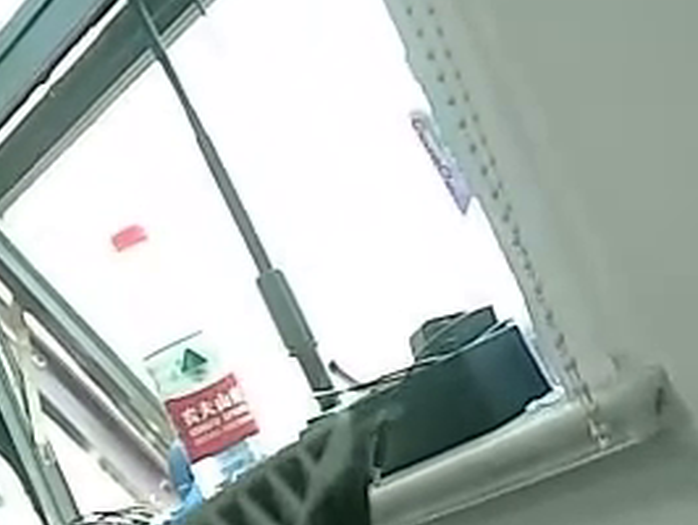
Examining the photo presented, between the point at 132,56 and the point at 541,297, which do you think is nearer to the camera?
the point at 541,297

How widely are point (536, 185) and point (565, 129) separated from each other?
0.036 meters

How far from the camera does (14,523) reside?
4.472ft

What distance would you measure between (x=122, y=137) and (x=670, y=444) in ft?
2.385

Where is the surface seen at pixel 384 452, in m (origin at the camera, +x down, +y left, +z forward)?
(0.122, -0.023, 0.764)

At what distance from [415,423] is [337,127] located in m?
0.249

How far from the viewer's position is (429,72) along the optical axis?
65.6cm

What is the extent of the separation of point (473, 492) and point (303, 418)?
250mm

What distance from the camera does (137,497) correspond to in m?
1.372

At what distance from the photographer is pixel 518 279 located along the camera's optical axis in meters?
0.635

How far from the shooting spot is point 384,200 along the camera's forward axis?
33.82 inches

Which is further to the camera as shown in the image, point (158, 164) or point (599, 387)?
point (158, 164)

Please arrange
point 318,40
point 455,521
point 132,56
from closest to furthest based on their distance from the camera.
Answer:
1. point 455,521
2. point 318,40
3. point 132,56

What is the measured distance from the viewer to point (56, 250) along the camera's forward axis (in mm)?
1330

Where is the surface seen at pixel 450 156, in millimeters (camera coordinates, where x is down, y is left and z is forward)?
(-60, -57, 669)

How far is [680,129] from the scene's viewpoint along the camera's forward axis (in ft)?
1.877

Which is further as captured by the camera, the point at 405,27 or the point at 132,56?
the point at 132,56

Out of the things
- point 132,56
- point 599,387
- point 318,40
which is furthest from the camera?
point 132,56

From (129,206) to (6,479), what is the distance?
0.391 metres

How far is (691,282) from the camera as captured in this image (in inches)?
23.04

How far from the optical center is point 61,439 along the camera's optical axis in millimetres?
1438

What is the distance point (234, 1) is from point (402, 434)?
396 millimetres

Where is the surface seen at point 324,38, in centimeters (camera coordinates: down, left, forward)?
(-16.7, 1.8, 88.4)
